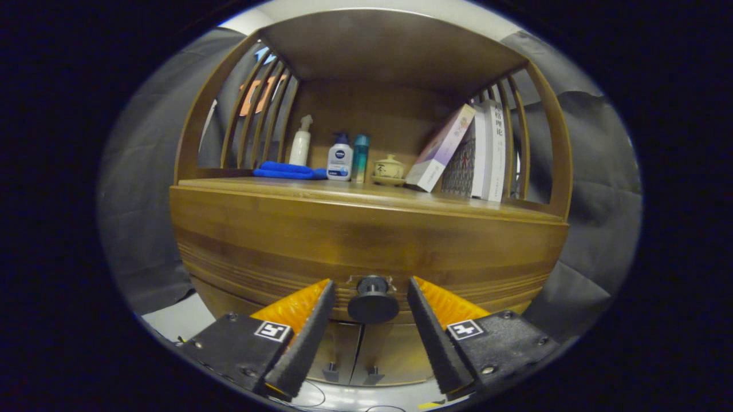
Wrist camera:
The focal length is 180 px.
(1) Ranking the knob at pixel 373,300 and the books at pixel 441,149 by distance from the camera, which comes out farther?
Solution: books
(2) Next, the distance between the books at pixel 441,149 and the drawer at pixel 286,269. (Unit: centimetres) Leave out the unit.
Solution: 32.1
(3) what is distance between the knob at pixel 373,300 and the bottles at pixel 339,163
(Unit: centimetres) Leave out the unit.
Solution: 36.1
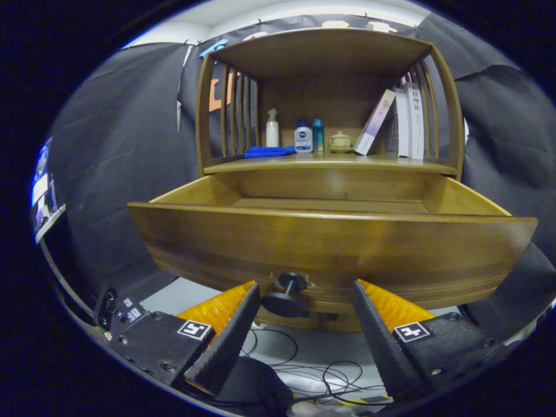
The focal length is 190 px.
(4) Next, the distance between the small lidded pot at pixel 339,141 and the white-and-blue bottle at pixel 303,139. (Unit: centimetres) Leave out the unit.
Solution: 11.9
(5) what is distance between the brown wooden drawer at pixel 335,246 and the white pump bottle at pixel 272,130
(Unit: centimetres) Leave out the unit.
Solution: 57.7
